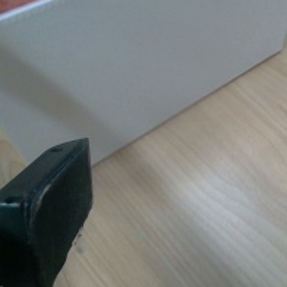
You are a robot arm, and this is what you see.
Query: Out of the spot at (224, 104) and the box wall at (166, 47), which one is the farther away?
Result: The spot at (224, 104) is deeper.
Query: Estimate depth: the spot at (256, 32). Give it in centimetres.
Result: Maybe 28.6 cm.
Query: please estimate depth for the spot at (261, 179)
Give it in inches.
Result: Roughly 9.8 in from the viewpoint.
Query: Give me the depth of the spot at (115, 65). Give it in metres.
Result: About 0.219 m.
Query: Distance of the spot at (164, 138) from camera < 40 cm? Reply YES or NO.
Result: YES
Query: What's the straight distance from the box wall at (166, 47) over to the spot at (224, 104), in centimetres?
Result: Somewhere around 9.6 cm.
